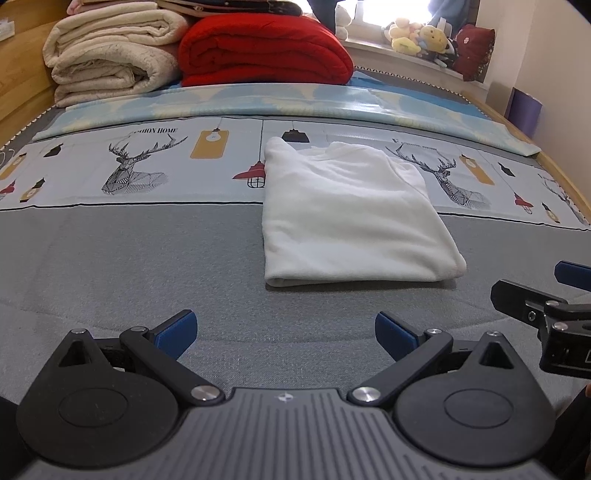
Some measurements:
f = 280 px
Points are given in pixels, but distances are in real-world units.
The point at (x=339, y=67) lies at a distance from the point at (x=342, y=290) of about 80.0 cm.
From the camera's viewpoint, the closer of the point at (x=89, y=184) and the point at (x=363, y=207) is the point at (x=363, y=207).
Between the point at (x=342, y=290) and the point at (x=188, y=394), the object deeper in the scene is the point at (x=342, y=290).
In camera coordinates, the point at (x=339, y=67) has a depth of 75.9 cm.
